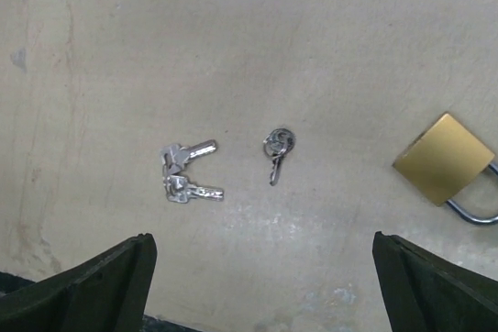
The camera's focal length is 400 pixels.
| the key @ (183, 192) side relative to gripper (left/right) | left |
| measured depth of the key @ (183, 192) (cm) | 25.8 |
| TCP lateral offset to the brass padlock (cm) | right 8.6 |
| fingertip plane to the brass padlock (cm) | 5.0 |
